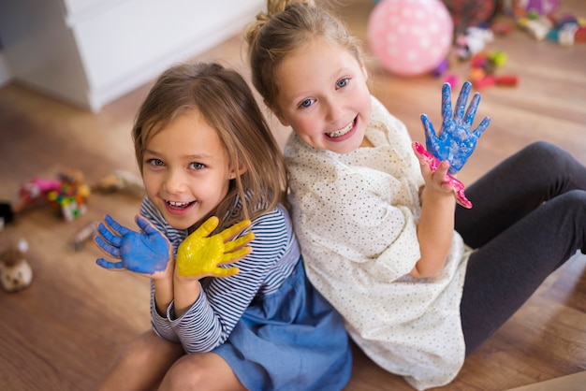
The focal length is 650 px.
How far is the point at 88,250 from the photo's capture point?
5.82ft

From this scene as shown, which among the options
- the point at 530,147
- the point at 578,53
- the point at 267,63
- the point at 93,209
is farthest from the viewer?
the point at 578,53

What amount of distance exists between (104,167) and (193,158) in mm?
1129

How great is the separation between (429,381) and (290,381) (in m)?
0.29

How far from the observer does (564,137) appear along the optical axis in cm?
190

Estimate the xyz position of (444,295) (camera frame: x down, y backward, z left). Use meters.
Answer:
(0.19, -1.21, -0.28)

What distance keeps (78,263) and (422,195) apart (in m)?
0.98

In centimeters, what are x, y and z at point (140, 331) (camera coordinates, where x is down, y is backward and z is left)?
(32, -152, 36)

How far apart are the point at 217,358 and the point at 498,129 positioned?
124cm

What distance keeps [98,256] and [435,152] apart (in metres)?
1.03

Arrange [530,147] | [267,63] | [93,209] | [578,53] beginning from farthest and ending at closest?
[578,53]
[93,209]
[530,147]
[267,63]

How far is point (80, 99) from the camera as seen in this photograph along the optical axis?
2410 millimetres

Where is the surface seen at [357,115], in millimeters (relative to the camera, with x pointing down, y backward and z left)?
(-137, -1118, -110)

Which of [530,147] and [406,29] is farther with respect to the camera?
[406,29]

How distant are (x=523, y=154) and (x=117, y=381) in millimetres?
918

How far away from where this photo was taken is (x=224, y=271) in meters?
0.99

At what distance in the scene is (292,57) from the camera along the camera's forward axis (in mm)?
1048

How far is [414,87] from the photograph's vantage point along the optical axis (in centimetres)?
226

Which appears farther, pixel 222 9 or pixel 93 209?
pixel 222 9

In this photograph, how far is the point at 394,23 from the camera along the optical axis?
2.18 m

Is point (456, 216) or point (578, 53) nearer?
point (456, 216)

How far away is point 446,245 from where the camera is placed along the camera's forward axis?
1.15 meters

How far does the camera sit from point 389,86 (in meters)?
2.27
